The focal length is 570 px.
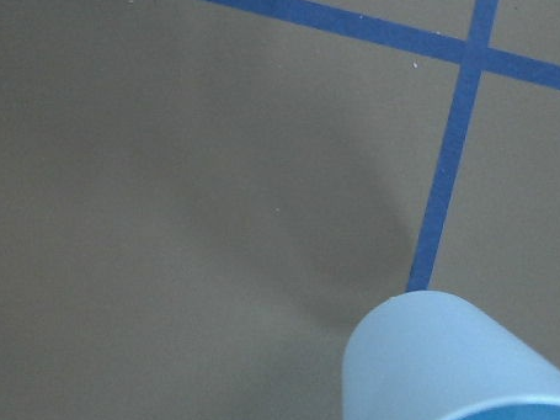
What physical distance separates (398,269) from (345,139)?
6.2 cm

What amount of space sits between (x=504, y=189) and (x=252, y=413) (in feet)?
0.489

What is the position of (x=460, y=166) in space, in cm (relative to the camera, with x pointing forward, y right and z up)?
(24.6, 7.9, 1.9)

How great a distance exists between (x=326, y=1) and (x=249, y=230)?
0.100 metres

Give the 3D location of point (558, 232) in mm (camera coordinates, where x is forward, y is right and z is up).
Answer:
(256, 127, -10)

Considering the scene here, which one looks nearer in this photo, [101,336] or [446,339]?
[446,339]

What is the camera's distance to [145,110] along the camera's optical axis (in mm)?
229

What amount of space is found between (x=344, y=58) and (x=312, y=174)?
1.96 inches

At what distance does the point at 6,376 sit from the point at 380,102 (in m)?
0.191

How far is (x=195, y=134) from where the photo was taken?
9.15 inches

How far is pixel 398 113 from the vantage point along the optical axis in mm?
239

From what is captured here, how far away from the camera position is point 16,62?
221 millimetres

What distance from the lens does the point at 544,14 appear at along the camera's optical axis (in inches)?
9.33

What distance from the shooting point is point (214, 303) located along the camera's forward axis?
24.7 centimetres

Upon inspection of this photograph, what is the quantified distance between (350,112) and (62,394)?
16.8cm

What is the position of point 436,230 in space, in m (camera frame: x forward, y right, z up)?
(0.250, 0.069, -0.009)

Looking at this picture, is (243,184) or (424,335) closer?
(424,335)

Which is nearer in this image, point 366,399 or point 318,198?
point 366,399

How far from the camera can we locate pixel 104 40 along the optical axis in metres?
0.222

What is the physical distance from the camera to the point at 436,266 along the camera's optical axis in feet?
0.832

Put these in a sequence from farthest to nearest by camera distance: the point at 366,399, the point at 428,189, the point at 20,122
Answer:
the point at 428,189, the point at 20,122, the point at 366,399

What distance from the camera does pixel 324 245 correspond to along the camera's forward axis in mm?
247

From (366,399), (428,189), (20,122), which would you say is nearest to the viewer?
(366,399)
